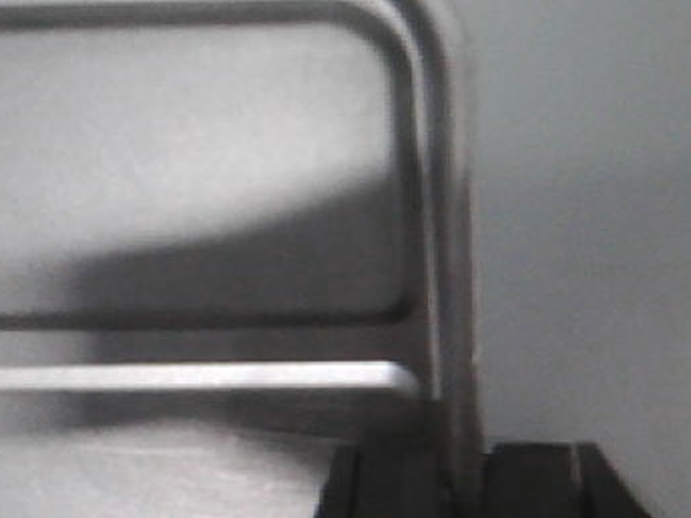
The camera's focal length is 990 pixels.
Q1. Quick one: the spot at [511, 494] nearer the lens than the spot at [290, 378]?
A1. Yes.

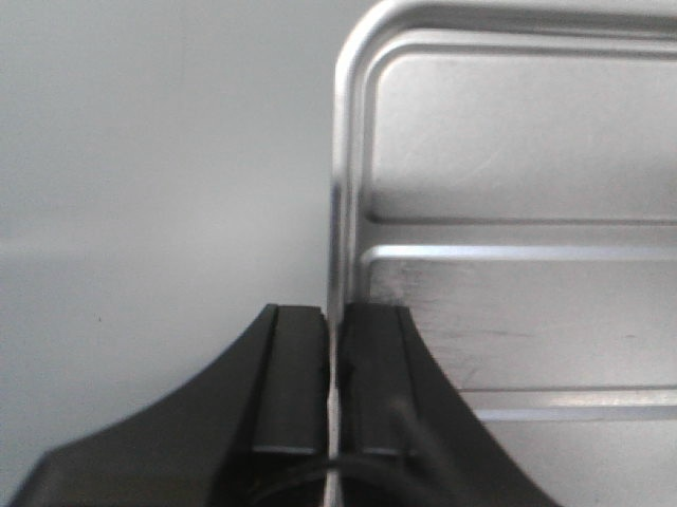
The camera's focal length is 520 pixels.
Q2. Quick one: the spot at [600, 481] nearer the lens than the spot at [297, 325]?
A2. No.

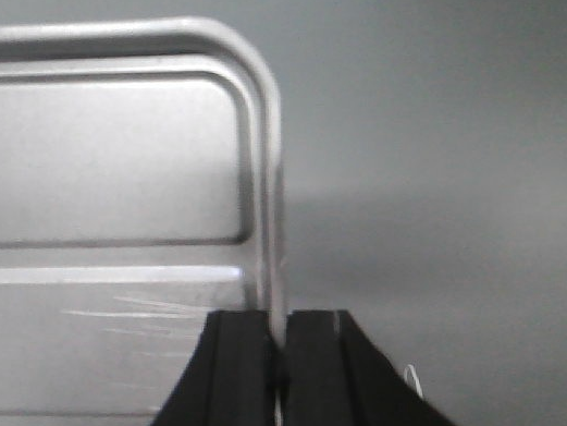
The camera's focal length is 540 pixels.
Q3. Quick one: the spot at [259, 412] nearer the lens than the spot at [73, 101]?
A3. Yes.

